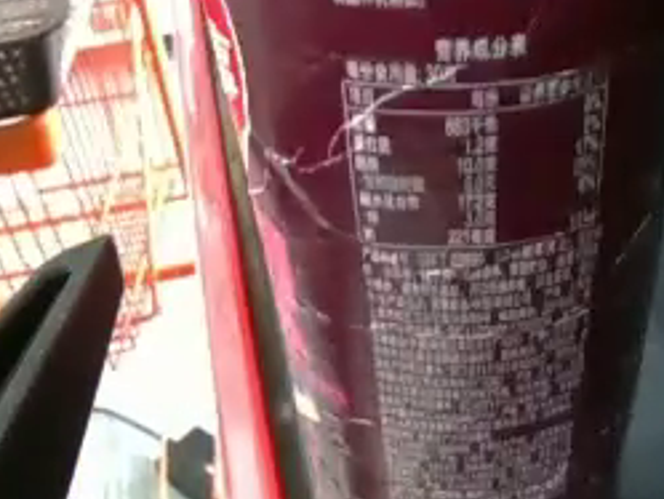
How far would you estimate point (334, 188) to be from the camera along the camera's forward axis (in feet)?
0.374

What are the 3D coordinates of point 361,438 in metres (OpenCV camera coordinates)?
(0.005, 0.032, 0.146)

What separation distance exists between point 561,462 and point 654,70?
0.233ft

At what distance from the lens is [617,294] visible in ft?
0.415

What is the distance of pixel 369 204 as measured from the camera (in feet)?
0.371

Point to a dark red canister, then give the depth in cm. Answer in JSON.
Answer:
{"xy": [468, 190], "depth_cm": 10.9}

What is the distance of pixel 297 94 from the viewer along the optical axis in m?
0.107

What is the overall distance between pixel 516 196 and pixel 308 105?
0.028 meters

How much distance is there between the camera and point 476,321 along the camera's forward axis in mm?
123

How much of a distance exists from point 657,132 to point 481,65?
0.030 meters

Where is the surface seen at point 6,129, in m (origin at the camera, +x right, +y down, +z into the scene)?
(-0.261, -0.096, 0.737)

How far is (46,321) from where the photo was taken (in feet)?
0.349

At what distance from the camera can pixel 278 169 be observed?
4.63 inches

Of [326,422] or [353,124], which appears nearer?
[353,124]

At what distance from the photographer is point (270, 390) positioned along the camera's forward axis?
0.318 metres

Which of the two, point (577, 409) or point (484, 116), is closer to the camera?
point (484, 116)
